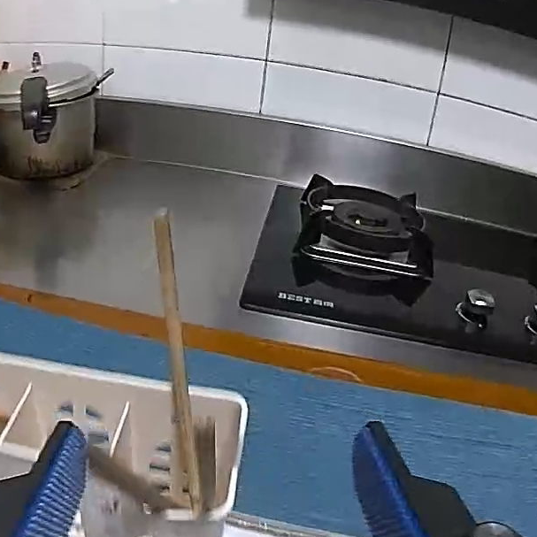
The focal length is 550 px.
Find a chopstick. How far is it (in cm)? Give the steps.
Position in the image: (184, 441)
Edge pixels: (158, 212), (192, 508)
Apparent size = sqrt((192 - 158)^2 + (508 - 212)^2) = 298 px
Real size: about 15.4 cm
Depth = focal length * real size / apparent size = 550 * 15.4 / 298 = 28.4 cm
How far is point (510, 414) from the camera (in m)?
0.45
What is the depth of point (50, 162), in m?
0.92
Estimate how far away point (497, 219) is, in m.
0.96
